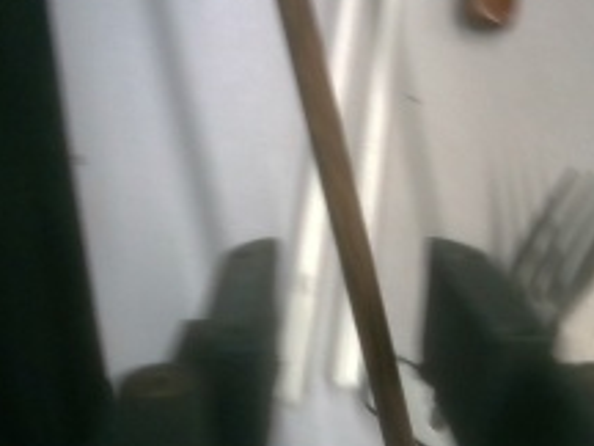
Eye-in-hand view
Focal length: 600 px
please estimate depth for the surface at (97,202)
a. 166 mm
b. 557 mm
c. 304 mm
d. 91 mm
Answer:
a
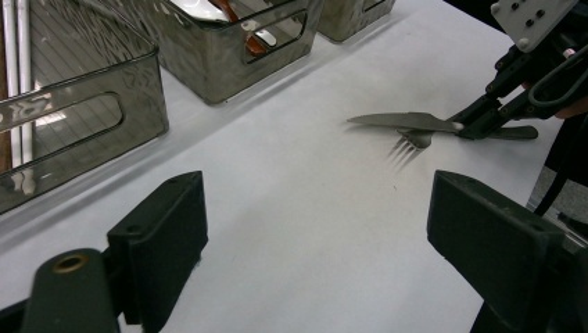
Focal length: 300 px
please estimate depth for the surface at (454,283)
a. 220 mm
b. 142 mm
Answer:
a
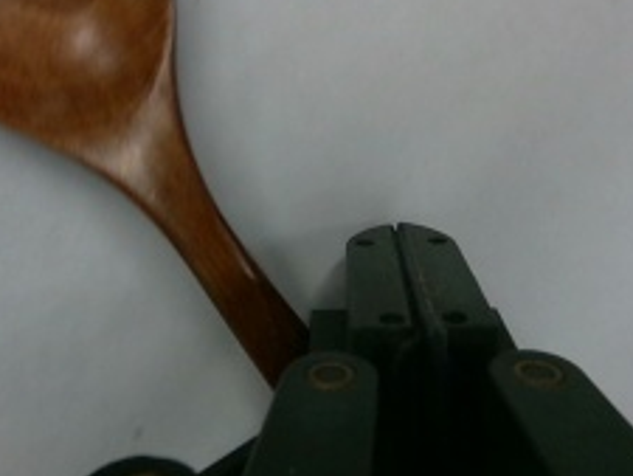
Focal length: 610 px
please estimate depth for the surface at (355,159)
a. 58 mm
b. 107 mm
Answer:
b
